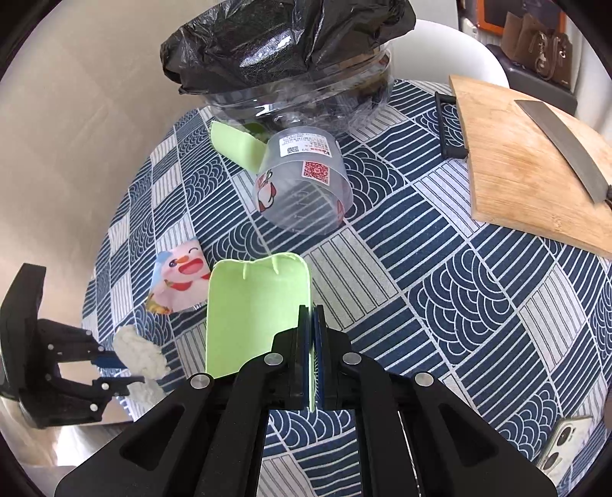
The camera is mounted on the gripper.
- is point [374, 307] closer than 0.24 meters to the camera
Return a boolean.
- True
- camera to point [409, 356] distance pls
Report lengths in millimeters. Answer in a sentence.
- The z-distance from the camera to point [409, 356] is 150 millimeters.
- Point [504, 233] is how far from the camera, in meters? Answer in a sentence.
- The distance between the lens and point [504, 233] is 0.152 meters.
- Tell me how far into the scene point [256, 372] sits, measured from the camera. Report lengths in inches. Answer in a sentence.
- The z-distance from the camera to point [256, 372] is 2.8 inches.
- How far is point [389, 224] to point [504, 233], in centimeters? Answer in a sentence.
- The real-world distance between point [389, 224] and point [504, 233] is approximately 11.1 centimeters.
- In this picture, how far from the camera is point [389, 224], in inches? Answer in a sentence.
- From the lens, point [389, 224] is about 7.6 inches away.
